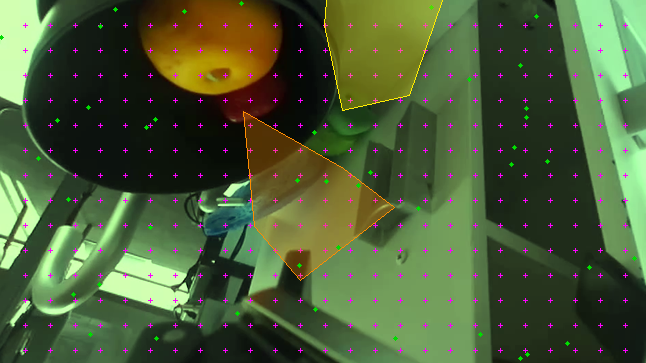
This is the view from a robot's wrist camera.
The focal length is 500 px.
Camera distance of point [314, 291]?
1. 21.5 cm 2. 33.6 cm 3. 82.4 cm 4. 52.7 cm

2

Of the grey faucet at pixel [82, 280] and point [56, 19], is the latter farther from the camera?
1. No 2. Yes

1

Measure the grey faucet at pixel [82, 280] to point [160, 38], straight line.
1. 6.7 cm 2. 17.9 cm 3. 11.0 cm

2

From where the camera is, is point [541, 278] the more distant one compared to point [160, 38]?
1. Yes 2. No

2

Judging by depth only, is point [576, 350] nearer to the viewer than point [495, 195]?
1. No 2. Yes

2

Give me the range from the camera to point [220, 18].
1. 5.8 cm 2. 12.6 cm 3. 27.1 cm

3

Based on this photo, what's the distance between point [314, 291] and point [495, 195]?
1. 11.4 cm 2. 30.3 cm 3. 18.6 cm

2

